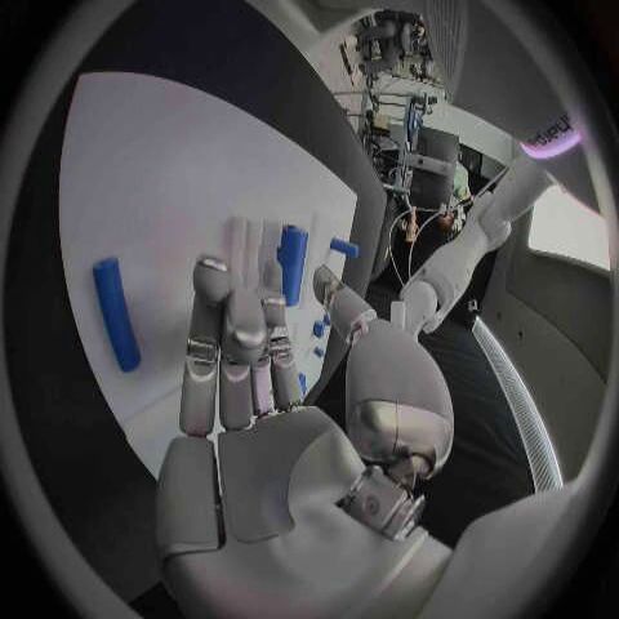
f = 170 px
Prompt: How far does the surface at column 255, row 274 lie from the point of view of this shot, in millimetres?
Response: 150 mm

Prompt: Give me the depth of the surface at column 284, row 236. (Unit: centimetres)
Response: 14.3 cm

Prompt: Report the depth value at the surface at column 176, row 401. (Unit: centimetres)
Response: 11.4 cm

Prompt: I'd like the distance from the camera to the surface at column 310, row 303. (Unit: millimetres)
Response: 260 mm

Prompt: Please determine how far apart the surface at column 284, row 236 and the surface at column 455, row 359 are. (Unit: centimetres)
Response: 219.8 cm

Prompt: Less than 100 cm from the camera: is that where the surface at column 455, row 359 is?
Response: nope

